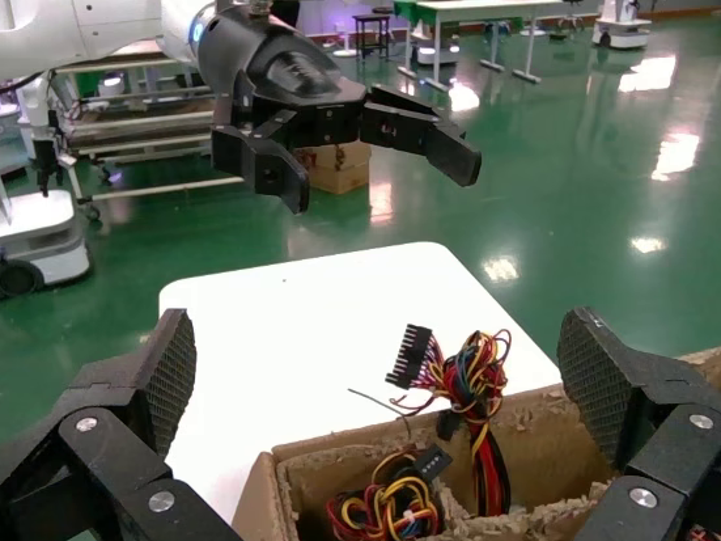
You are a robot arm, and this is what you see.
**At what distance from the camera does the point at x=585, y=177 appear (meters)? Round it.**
3.02

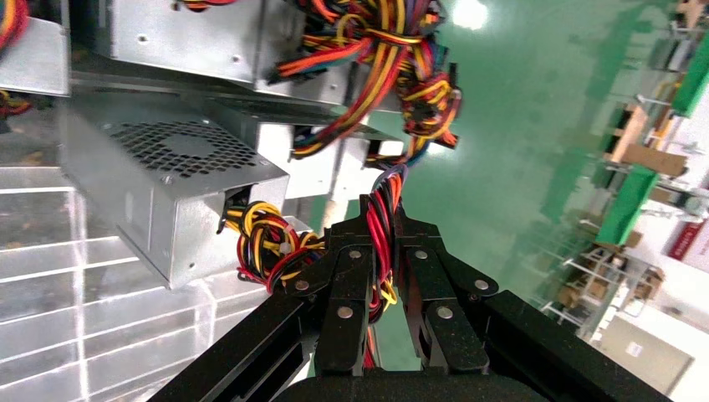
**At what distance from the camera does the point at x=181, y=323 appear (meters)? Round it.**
0.46

